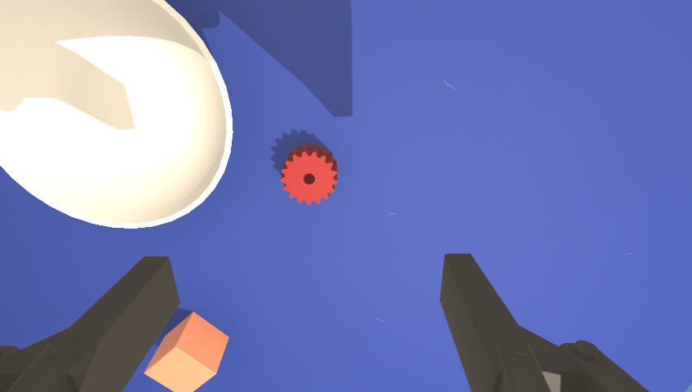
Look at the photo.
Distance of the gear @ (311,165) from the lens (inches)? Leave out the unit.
7.8
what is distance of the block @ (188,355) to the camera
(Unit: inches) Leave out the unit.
9.1
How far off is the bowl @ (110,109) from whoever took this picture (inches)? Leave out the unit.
7.8
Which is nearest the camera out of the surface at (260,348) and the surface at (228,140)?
surface at (228,140)
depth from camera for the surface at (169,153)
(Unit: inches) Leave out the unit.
8.2
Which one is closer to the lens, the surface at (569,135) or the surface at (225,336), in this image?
surface at (569,135)
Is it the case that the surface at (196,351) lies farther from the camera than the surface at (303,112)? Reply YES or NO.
YES
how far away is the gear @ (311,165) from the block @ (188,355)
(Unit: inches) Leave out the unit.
5.8
